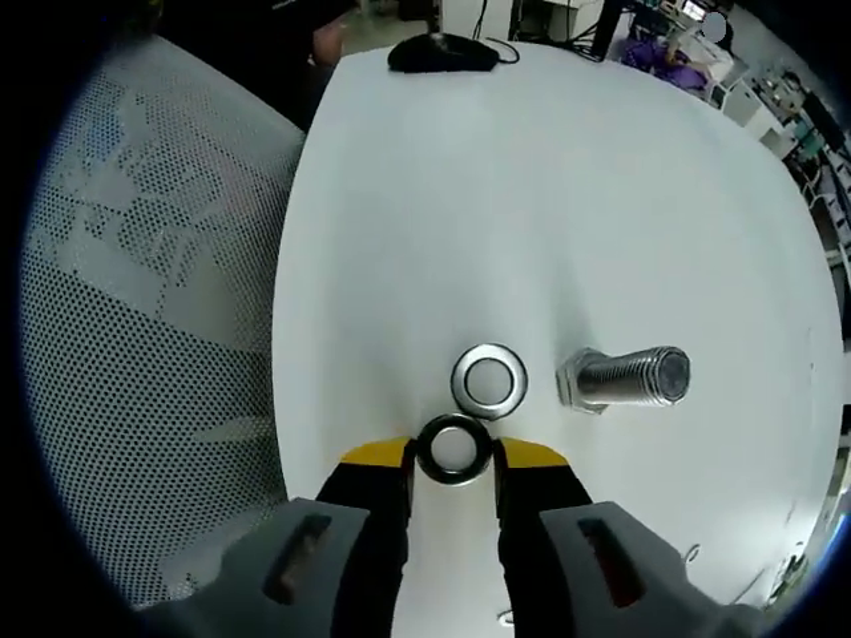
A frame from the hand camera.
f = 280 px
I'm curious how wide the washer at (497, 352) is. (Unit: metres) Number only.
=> 0.037
